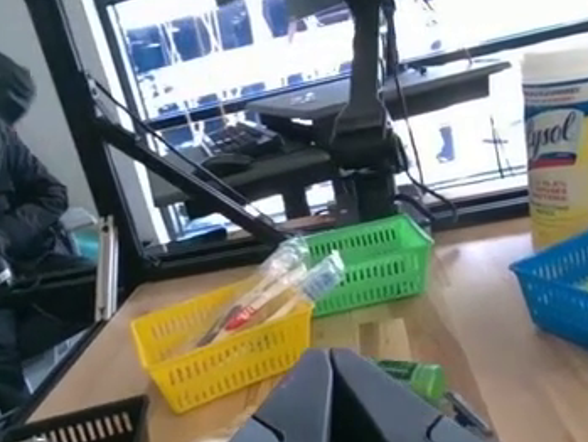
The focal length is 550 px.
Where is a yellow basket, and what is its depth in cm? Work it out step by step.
Location: (208, 373)
Opposite edges: (147, 370), (311, 310)
Apparent size = √((311 - 147)² + (370 - 310)²) = 175 px
Physical size ≈ 14.4 cm
Depth = focal length · physical size / apparent size = 550 · 14.4 / 175 = 45.3 cm
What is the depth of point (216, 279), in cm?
75.2
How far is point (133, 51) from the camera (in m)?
3.371
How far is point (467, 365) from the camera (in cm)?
43.0
